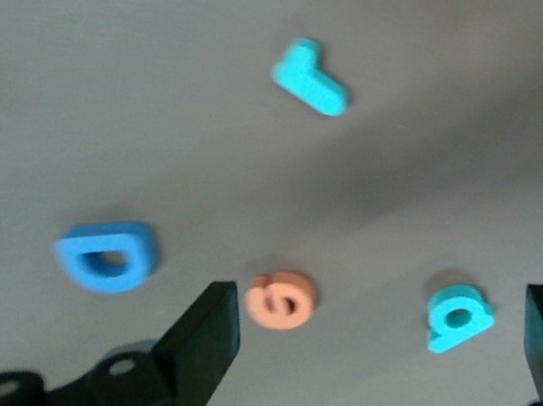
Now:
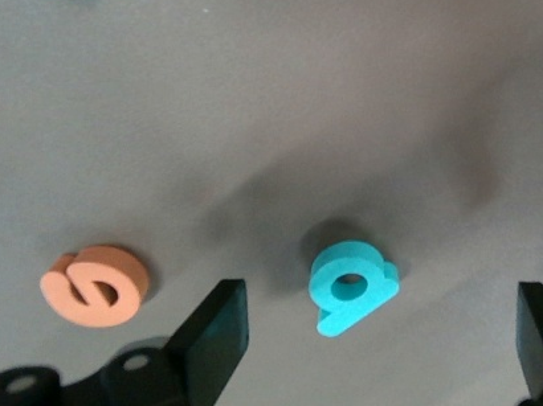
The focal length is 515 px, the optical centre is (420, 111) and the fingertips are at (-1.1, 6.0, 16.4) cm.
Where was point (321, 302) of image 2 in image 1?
[435, 327]
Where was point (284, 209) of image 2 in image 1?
[419, 258]
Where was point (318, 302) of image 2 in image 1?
[433, 327]
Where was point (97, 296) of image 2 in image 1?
[282, 307]
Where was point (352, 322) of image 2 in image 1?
[457, 342]
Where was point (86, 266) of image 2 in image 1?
[281, 286]
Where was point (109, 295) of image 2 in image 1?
[289, 307]
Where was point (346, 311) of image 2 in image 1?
[452, 335]
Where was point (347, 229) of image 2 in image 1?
[460, 276]
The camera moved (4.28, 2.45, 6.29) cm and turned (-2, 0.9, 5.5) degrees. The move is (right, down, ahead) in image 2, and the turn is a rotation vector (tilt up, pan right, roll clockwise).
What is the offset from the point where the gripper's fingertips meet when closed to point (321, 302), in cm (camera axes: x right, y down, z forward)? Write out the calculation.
In image 1: (435, 327)
Lens distortion: small
Without the rotation = (435, 327) rotated by (2, -0.9, -5.5) degrees = (446, 304)
Shift in x = 446 - 321 = 125 px
Pixels from centre = 446 - 420 = 26 px
Depth = (focal length * move right - pixels from centre * move ahead) / shift = (515 * 4.28 - 26 * 6.29) / 125 = (2204.2 - 163.54) / 125 = 2040.66 / 125 = 16.3 cm
Right of the camera = (x - centre x) * depth / focal length = (321 - 420) * 16.3 / 515 = -3.1 cm
Down from the camera = (y - centre y) * depth / focal length = (302 - 111) * 16.3 / 515 = 6.0 cm
From the fingertips = (right, down, depth) - fingertips = (-3.1, 6.0, 16.3) - (-1.1, 6.0, 16.4) = (-2.0, 0.0, -0.1) cm
Between the fingers? maybe
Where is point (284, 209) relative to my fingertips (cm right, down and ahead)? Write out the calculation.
In image 1: (419, 258)
Lens distortion: small
Without the rotation = (419, 258) rotated by (2, -0.9, -5.5) degrees = (424, 239)
Shift in x = 424 - 284 = 140 px
Pixels from centre = 424 - 420 = 4 px
Depth = (focal length * move right - pixels from centre * move ahead) / shift = (515 * 4.28 - 4 * 6.29) / 140 = (2204.2 - 25.16) / 140 = 2179.04 / 140 = 15.6 cm
Right of the camera = (x - centre x) * depth / focal length = (284 - 420) * 15.6 / 515 = -4.1 cm
Down from the camera = (y - centre y) * depth / focal length = (209 - 111) * 15.6 / 515 = 3.0 cm
From the fingertips = (right, down, depth) - fingertips = (-4.1, 3.0, 15.6) - (-1.1, 6.0, 16.4) = (-3.0, -3.0, -0.8) cm
Between the fingers? no
